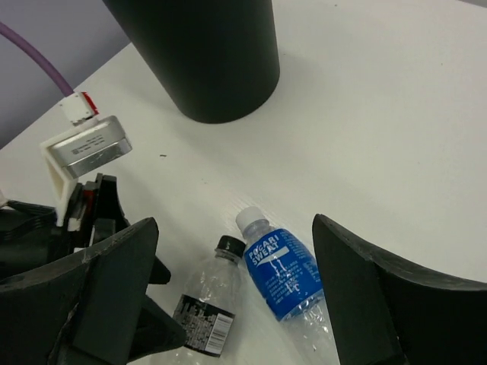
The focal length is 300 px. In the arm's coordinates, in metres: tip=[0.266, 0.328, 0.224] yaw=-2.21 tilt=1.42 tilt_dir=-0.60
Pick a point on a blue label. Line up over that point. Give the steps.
Blue label: at (283, 269)
Where the gripper would land: (275, 285)
Offset right in the image: about 0.008 m
Offset up in the image: about 0.012 m
Image right, in the arm's axes = (cos(yaw), sin(yaw)) = (cos(-2.21), sin(-2.21)) = (-0.597, -0.803)
Image up, in the arm's axes = (-sin(yaw), cos(yaw)) = (0.803, -0.597)
Move = offset right * image right + offset up * image up = 0.008 * (-0.597, -0.803) + 0.012 * (0.803, -0.597) = (0.005, -0.014) m
Goal = tip + move = (0.266, 0.328) + (0.005, -0.014) = (0.271, 0.314) m
Length of the move = sqrt(0.005^2 + (-0.014)^2) = 0.015 m
Lined up before the move (within 0.02 m)? 0.015 < 0.02, so yes
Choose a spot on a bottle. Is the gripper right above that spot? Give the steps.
Bottle: at (207, 309)
Where the gripper would land: (275, 285)
Offset right in the image: about -0.065 m
Offset up in the image: about -0.017 m
Image right, in the arm's axes = (cos(yaw), sin(yaw)) = (cos(-2.21), sin(-2.21)) = (-0.597, -0.803)
Image up, in the arm's axes = (-sin(yaw), cos(yaw)) = (0.803, -0.597)
Move = offset right * image right + offset up * image up = -0.065 * (-0.597, -0.803) + (-0.017) * (0.803, -0.597) = (0.025, 0.062) m
Goal = tip + move = (0.266, 0.328) + (0.025, 0.062) = (0.291, 0.390) m
Length of the move = sqrt(0.025^2 + 0.062^2) = 0.067 m
Lined up (within 0.02 m)? 0.067 >= 0.02, so no
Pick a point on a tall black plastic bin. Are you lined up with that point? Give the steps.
Tall black plastic bin: at (210, 49)
Where the gripper would land: (275, 285)
Offset right in the image: about -0.046 m
Offset up in the image: about 0.231 m
Image right, in the arm's axes = (cos(yaw), sin(yaw)) = (cos(-2.21), sin(-2.21)) = (-0.597, -0.803)
Image up, in the arm's axes = (-sin(yaw), cos(yaw)) = (0.803, -0.597)
Move = offset right * image right + offset up * image up = -0.046 * (-0.597, -0.803) + 0.231 * (0.803, -0.597) = (0.213, -0.101) m
Goal = tip + move = (0.266, 0.328) + (0.213, -0.101) = (0.479, 0.227) m
Length of the move = sqrt(0.213^2 + (-0.101)^2) = 0.236 m
Lined up (within 0.02 m)? 0.236 >= 0.02, so no
